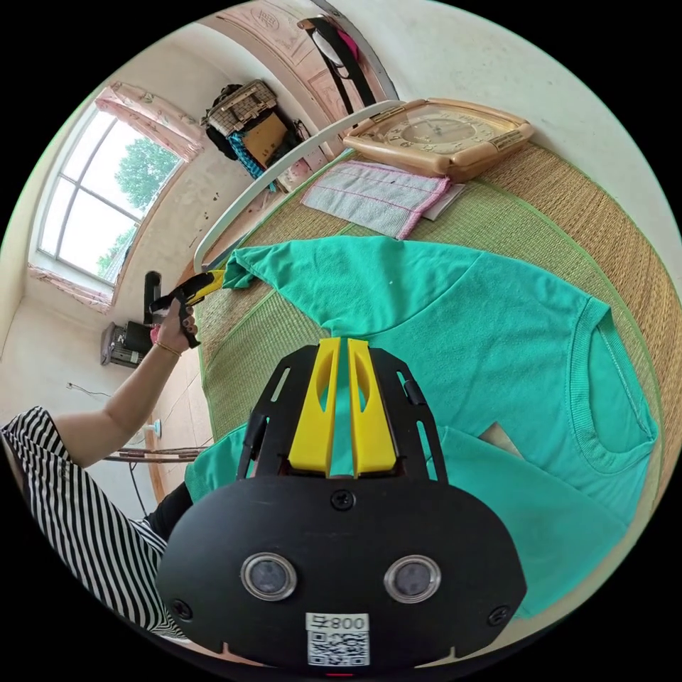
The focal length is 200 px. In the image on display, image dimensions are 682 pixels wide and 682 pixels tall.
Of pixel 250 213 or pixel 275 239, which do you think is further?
pixel 250 213

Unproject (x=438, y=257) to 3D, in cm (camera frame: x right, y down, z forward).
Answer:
(13.5, -12.7, 25.2)

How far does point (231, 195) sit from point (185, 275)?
1501mm

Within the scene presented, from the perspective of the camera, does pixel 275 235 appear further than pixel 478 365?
Yes

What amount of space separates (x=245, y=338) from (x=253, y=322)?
0.041 meters

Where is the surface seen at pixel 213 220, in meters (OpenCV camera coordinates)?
(-1.931, -1.848, 2.235)

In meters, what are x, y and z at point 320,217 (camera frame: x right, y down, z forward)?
(-0.057, -0.310, 0.426)

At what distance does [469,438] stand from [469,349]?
0.107m

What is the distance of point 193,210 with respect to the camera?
76.35 inches

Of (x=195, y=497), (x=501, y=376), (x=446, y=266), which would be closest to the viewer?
(x=501, y=376)

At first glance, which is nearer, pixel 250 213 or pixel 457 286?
pixel 457 286

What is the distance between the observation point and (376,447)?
0.210 feet

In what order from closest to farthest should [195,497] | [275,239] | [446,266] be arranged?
1. [446,266]
2. [195,497]
3. [275,239]

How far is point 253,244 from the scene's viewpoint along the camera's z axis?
535mm

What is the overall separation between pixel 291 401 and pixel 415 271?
0.262 m

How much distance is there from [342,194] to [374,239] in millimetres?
228

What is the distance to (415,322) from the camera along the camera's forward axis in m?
0.248

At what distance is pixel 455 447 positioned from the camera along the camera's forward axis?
0.199 meters

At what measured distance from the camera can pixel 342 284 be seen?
0.323 m

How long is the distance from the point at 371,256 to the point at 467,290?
5.91 inches

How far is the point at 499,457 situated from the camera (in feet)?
0.564

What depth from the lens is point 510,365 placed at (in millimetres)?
191

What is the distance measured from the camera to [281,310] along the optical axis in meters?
0.395
